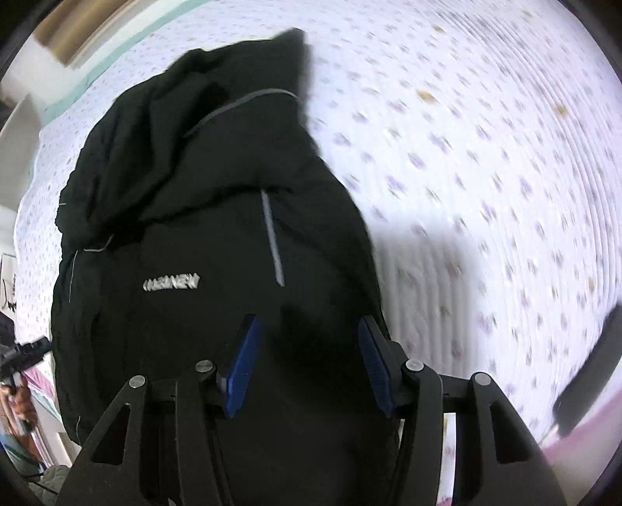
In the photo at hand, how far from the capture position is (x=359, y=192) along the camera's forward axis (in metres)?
0.196

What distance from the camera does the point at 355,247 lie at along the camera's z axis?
16.3 cm

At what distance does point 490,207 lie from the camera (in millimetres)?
174

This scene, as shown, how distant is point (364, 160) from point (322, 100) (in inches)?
4.12

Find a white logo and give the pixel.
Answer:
(170, 281)

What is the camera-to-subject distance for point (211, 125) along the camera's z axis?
0.627 feet

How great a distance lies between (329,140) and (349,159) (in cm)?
3.2

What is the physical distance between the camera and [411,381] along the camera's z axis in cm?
6.8

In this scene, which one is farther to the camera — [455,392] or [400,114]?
[400,114]

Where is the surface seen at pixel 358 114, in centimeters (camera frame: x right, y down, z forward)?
(5.2, -15.8, 22.0)

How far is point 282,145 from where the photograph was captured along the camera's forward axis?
0.180 m

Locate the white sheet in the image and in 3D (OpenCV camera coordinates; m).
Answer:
(485,175), at (0.174, -0.085, 0.178)

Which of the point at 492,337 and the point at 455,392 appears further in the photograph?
the point at 492,337

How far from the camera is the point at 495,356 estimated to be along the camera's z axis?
147 millimetres

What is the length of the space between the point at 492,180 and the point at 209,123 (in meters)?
0.285

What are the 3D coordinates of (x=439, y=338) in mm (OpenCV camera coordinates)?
(102, 61, 162)

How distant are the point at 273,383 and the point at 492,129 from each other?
1.072 feet

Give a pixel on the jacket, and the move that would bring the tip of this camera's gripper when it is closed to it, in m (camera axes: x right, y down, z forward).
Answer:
(194, 194), offset (-0.098, -0.092, 0.049)

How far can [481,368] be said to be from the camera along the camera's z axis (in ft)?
0.485

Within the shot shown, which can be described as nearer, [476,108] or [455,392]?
[455,392]
